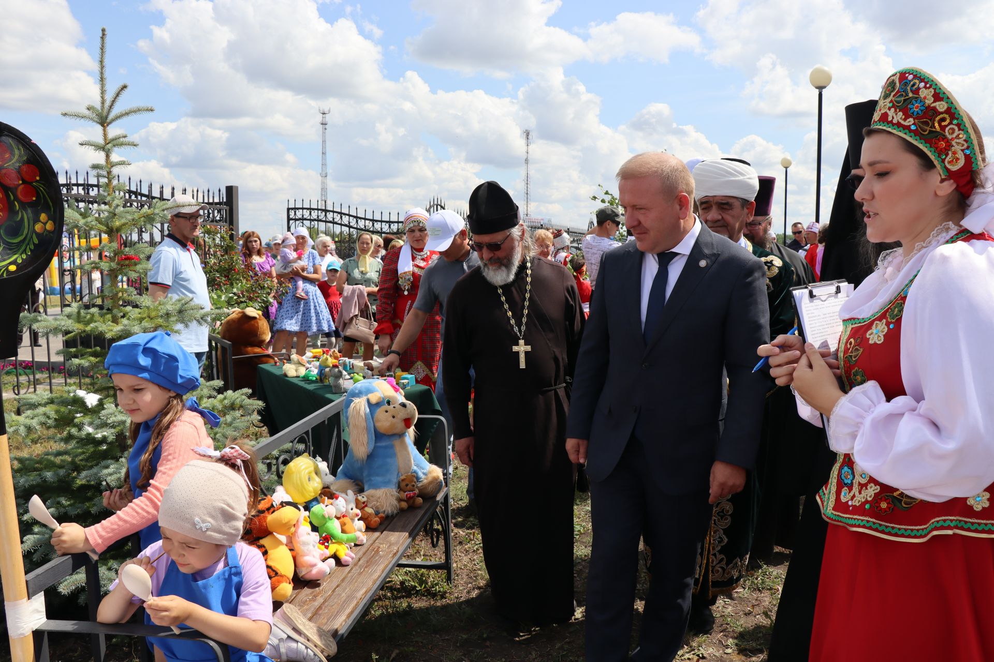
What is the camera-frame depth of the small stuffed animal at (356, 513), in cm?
382.6
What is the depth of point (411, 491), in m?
4.172
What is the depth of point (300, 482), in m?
3.613
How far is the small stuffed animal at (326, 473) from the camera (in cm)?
405.9
